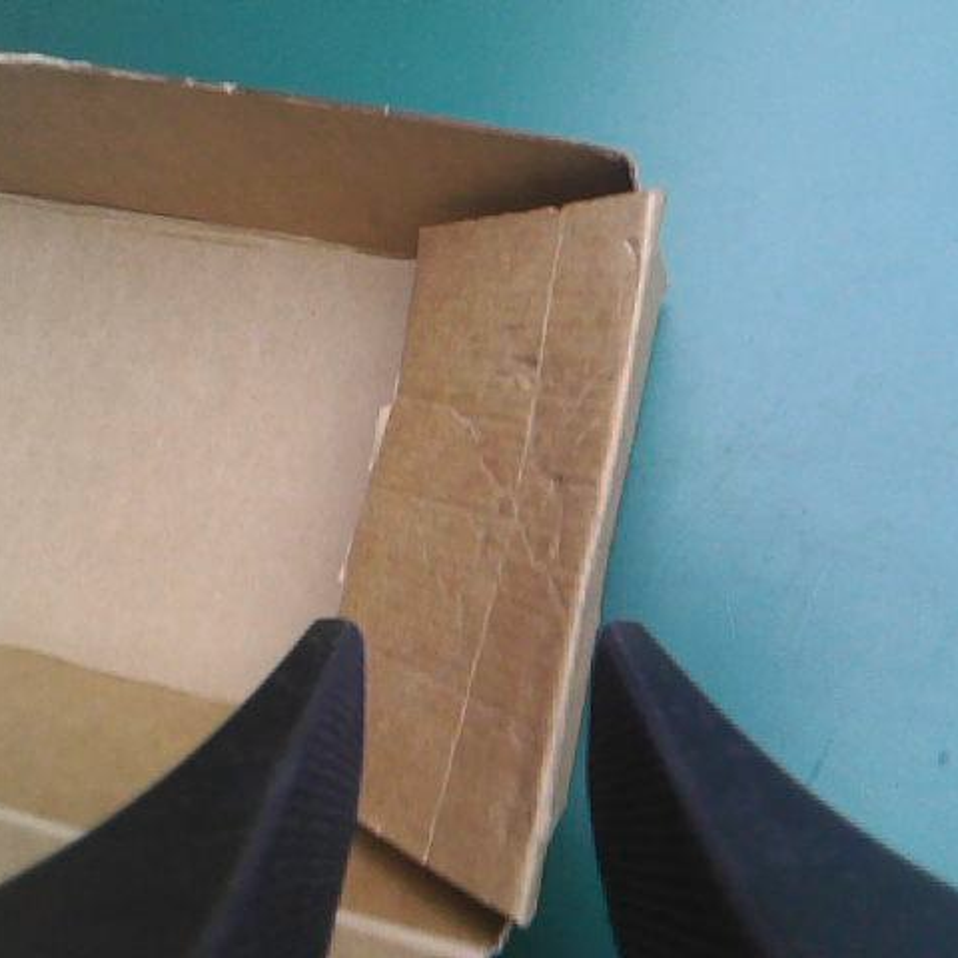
Project the fingertip-to-box seen at column 166, row 400 vector onto the approach axis: how long is it? I need it in inches. Number only.
=> 9.8
How much do the fingers need to go left or right to get in line with the box seen at column 166, row 400? I need it in inches.
=> 4.5 to the left
